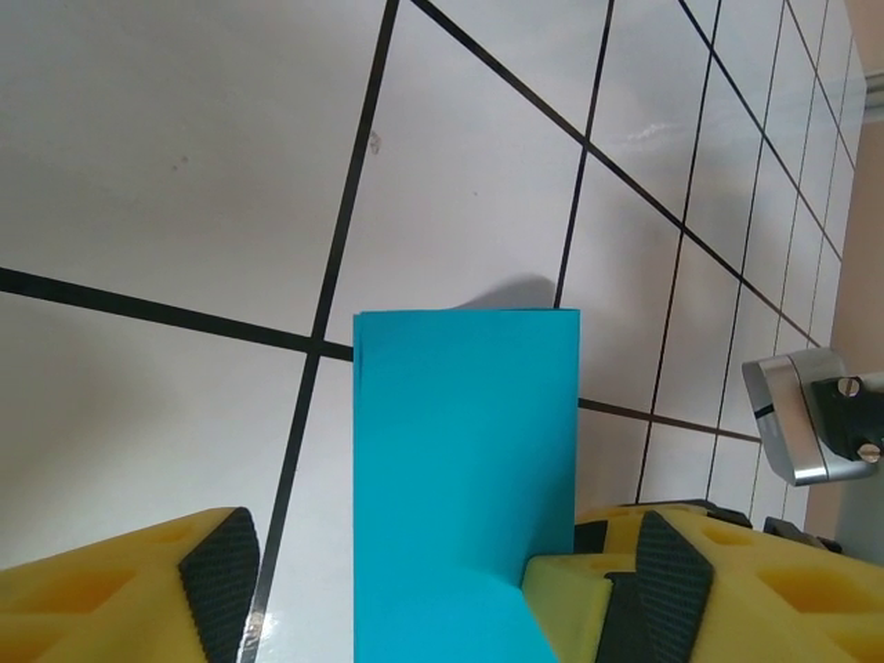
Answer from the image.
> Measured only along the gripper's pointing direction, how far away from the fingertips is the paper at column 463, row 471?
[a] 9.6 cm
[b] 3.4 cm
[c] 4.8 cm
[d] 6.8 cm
d
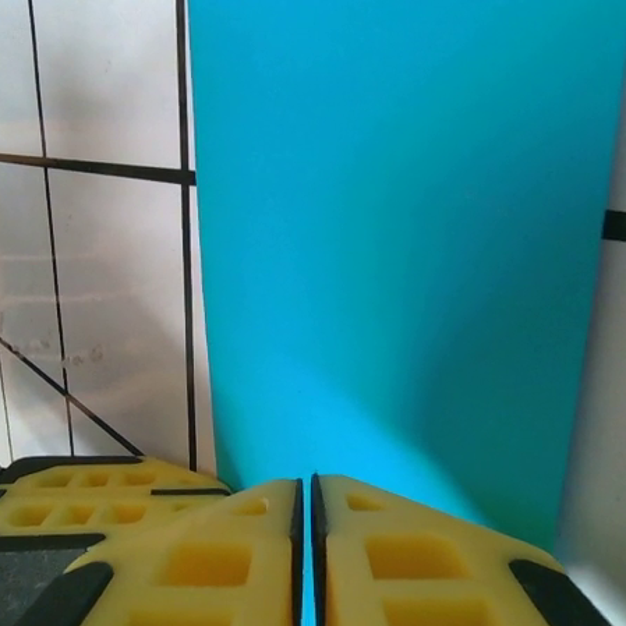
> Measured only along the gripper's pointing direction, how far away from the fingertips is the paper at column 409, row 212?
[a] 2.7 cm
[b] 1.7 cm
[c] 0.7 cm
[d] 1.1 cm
a
